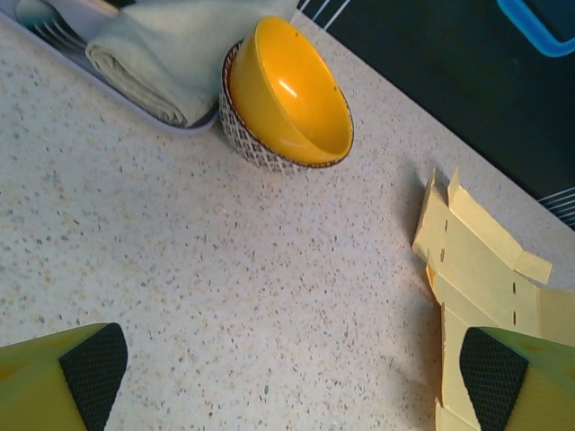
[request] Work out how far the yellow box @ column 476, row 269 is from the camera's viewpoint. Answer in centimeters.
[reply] about 43.4 cm
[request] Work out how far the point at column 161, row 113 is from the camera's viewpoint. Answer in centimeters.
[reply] about 25.4 cm
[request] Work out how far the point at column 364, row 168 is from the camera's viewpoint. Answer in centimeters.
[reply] about 38.2 cm
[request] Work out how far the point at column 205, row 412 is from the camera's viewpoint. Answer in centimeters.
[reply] about 21.4 cm
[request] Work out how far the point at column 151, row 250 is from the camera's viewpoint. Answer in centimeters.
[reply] about 23.0 cm
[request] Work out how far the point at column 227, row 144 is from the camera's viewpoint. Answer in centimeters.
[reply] about 29.3 cm
